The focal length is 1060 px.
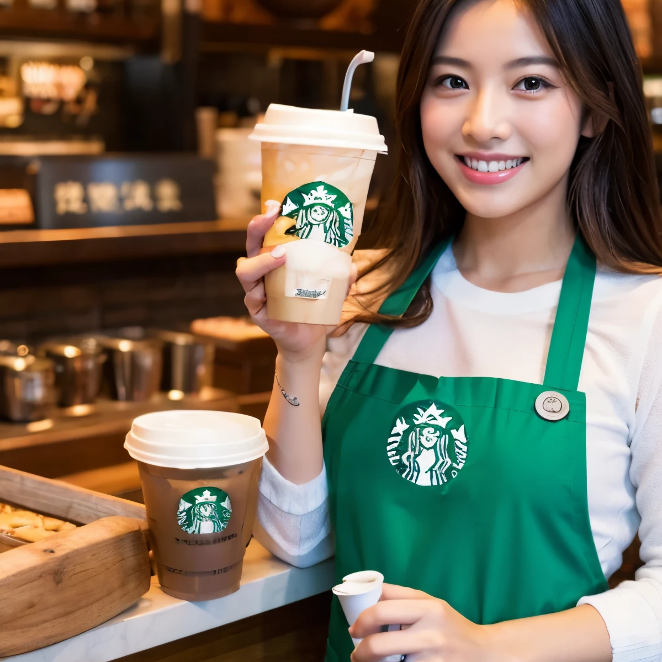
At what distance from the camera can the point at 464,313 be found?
1.44 meters

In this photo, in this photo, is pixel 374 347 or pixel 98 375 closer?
pixel 374 347

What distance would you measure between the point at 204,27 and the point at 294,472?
2.57 meters

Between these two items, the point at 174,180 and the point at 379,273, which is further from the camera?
the point at 174,180

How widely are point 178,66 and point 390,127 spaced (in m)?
0.95

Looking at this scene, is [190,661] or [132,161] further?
[132,161]

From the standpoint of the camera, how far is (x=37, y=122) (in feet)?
12.2

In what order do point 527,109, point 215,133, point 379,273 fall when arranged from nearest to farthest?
point 527,109 < point 379,273 < point 215,133

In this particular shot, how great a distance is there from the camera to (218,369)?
3.32 metres

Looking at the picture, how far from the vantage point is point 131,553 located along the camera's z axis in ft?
3.98

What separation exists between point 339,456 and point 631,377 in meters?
0.39

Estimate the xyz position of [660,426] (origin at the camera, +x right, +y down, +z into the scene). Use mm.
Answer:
(392, 114, 1258)

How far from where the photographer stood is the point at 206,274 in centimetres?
409

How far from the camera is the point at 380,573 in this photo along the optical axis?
1103mm

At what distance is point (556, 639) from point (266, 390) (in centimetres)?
218

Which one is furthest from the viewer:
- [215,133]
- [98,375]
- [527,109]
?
[215,133]

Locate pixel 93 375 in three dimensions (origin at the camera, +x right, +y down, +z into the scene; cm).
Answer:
(-70, 13, 313)

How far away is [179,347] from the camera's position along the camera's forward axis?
327cm

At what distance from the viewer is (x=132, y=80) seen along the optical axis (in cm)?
378

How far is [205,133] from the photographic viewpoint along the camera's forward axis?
3721 mm

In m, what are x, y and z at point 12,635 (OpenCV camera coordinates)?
(-0.32, 0.31, 1.09)

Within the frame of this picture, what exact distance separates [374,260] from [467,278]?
7.0 inches

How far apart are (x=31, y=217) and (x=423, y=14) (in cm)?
204
